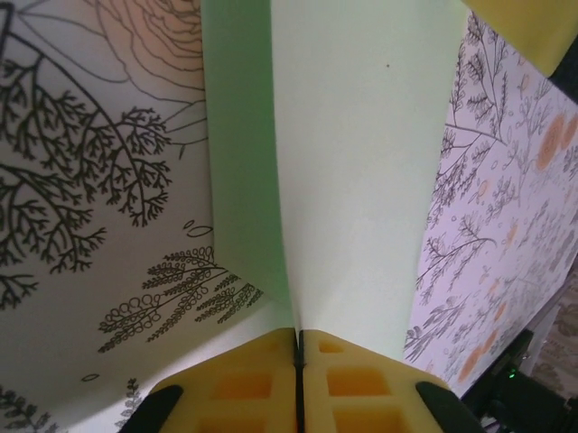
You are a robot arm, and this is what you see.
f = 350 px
What's the depth of the spot at x=231, y=85 in this frame?
I'd estimate 0.073 m.

How far from the camera would you say the spot at x=438, y=66 is?
It's about 0.120 m away.

So how far away from us is the spot at x=223, y=41 in this picture?
I'd estimate 0.069 m.

Identify the one closer to the camera: the spot at x=254, y=354 or the spot at x=285, y=300.
I'd say the spot at x=254, y=354.

I want to know how far the spot at x=223, y=41 is from the spot at x=438, y=66.
Straight line: 0.084 m.

distance camera the spot at x=346, y=32
0.089 m, roughly.

How far does the spot at x=88, y=363 lie from the point of view of this shot?
The spot at x=88, y=363 sits about 0.075 m away.

